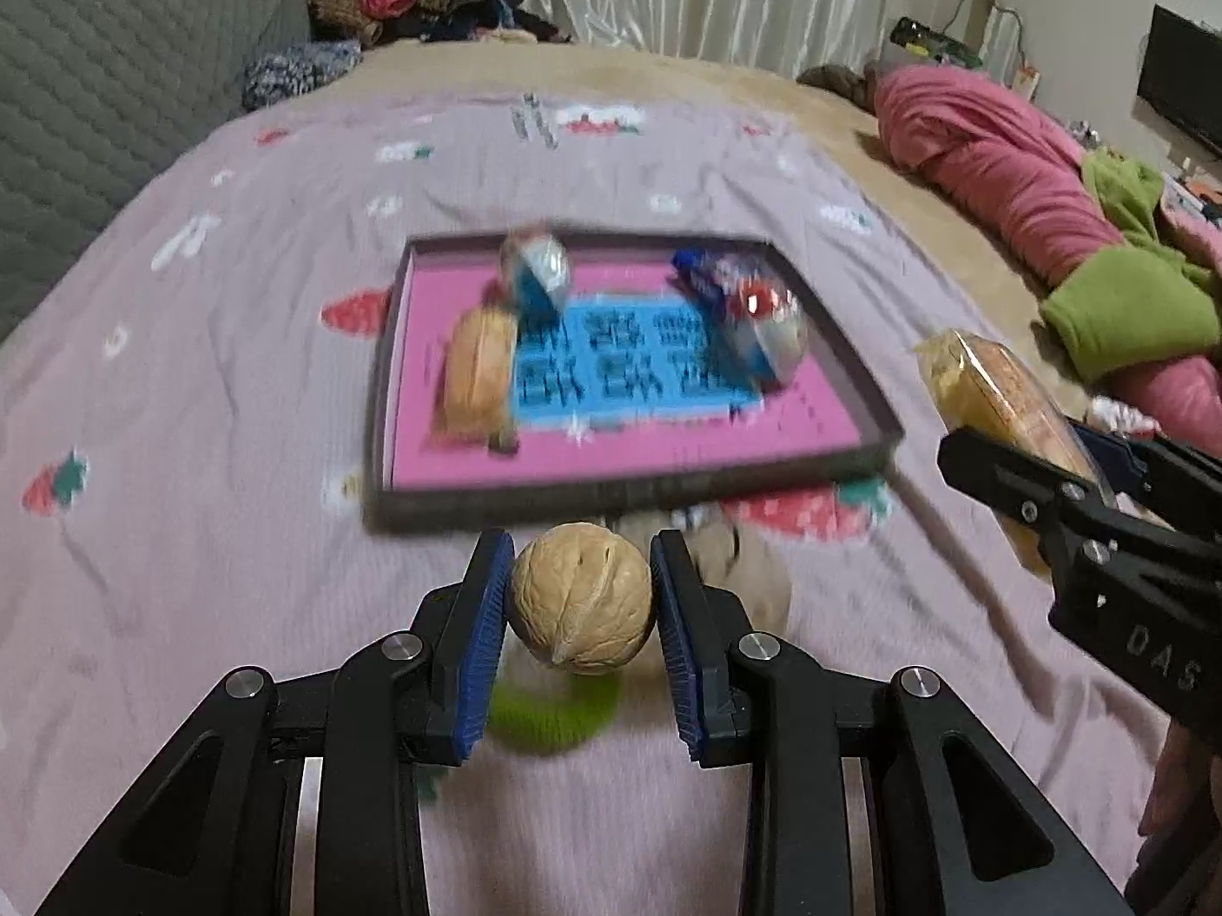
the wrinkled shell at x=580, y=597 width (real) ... 0.029 metres.
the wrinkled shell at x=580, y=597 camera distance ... 0.097 metres.
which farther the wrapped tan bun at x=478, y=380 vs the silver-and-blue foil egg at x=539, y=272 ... The silver-and-blue foil egg.
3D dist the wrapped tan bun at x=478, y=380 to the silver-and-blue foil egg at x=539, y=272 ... 0.093 metres.
